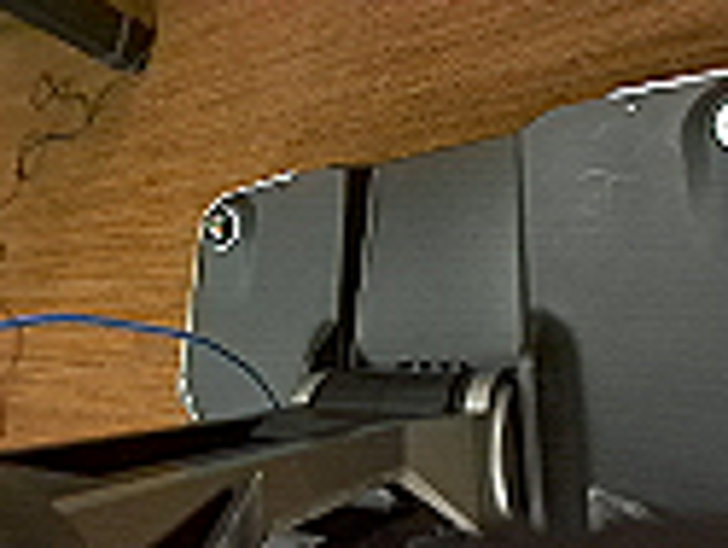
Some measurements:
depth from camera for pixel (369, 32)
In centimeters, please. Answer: 81.7
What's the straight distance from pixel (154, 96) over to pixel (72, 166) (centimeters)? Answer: 31.9
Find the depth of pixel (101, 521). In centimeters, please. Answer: 15.1
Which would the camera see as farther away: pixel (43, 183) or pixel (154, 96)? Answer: pixel (43, 183)
